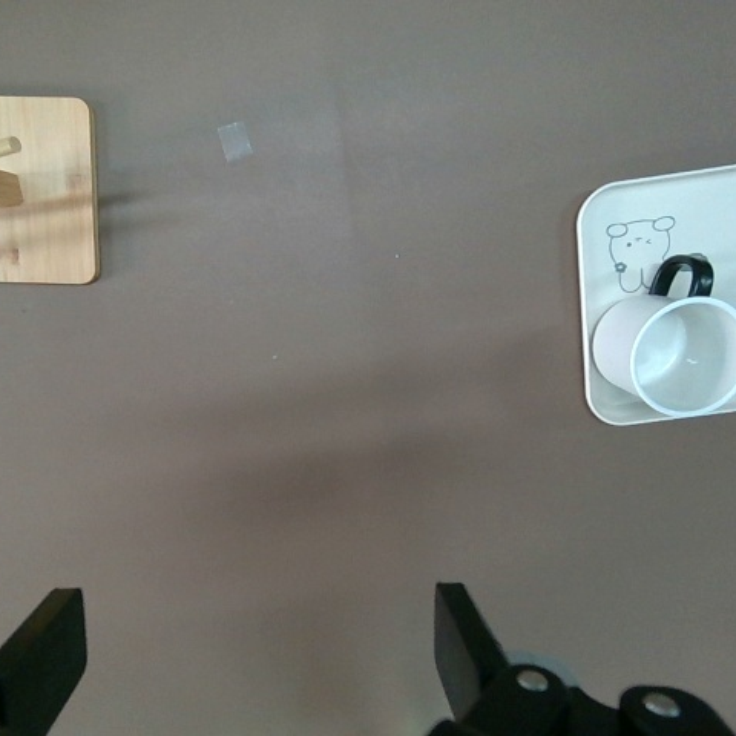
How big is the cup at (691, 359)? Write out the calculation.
True size: about 11.0 cm
Edges: (636, 296), (727, 400)
Size in pixels = sqrt((727 - 636)^2 + (400 - 296)^2) = 138 px
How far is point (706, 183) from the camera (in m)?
0.511
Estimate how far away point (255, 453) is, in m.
0.570
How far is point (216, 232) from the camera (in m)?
0.532
